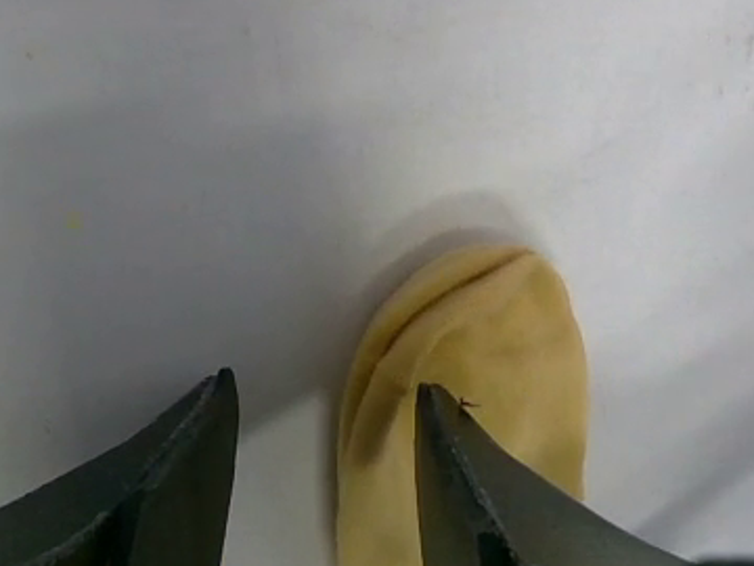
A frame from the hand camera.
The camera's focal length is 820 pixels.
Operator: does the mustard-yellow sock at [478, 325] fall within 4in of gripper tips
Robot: Yes.
